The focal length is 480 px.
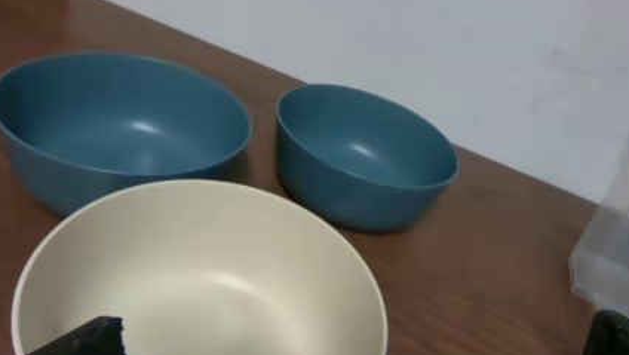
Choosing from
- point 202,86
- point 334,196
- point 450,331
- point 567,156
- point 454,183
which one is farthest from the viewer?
point 567,156

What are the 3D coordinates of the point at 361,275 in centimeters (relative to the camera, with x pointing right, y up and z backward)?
(2.6, -5.4, -26.6)

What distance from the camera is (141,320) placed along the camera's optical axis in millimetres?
274

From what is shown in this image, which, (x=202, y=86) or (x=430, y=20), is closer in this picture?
(x=202, y=86)

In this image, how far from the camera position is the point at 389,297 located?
0.35 metres

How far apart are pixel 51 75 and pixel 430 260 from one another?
330mm

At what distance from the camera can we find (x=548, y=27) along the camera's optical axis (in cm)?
50.5

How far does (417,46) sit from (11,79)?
40.5 centimetres

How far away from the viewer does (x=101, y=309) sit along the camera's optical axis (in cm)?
26.6

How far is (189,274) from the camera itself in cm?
30.2

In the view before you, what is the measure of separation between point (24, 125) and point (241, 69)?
0.976 ft

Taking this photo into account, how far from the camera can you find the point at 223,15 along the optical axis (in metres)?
0.62

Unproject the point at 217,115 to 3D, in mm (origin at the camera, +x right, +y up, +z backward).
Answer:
(-79, 51, -402)

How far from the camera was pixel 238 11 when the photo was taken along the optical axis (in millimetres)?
613

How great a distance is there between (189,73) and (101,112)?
0.08 m

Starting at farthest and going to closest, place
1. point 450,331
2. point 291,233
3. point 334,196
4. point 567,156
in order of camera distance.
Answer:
1. point 567,156
2. point 334,196
3. point 450,331
4. point 291,233

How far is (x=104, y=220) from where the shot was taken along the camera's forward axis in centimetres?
26.7

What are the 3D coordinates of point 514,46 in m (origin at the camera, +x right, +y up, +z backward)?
(0.224, 0.147, -0.525)

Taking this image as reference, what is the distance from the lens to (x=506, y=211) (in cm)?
50.1

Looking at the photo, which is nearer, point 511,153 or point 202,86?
point 202,86

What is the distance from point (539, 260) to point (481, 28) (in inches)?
10.28

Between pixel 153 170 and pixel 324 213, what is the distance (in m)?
0.14

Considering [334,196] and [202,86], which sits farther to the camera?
[202,86]
